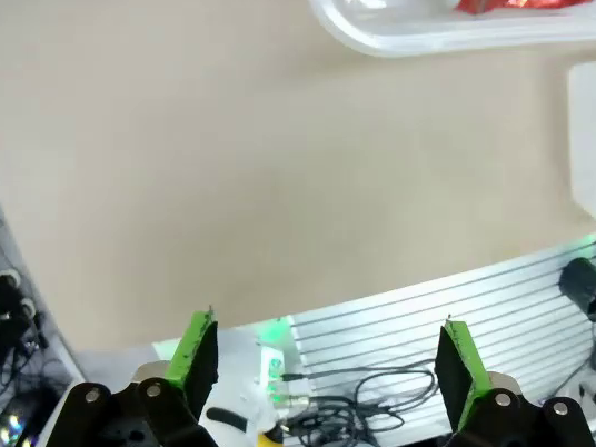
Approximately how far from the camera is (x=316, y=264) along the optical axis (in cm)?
45.0

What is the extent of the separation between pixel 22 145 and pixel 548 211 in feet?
2.17

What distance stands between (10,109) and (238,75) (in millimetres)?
253

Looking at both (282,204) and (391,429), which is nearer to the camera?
(282,204)

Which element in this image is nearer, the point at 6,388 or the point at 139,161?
the point at 139,161

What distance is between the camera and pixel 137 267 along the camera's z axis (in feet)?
1.38

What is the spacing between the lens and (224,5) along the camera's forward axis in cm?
35.4

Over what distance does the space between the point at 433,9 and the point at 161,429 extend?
450 millimetres

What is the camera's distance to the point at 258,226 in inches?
16.80

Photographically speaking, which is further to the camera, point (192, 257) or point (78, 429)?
point (192, 257)

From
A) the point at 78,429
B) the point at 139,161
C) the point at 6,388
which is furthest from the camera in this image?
the point at 6,388

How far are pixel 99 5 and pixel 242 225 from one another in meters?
0.28

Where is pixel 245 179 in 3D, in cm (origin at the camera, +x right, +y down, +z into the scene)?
(-5.4, -4.5, 41.0)

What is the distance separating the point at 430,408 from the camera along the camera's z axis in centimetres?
71.8

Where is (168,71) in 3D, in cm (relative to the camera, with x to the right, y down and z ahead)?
(-12.8, -15.0, 36.6)

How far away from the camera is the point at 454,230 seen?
46.7cm

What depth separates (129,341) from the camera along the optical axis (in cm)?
44.4

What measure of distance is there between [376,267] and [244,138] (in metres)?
0.21

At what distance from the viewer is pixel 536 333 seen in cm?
70.9

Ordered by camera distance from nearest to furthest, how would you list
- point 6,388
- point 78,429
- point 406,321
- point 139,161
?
1. point 78,429
2. point 139,161
3. point 406,321
4. point 6,388

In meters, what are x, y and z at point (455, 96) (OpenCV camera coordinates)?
(0.179, -0.145, 0.420)

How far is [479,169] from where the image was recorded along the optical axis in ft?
1.48

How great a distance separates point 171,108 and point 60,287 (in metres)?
0.24
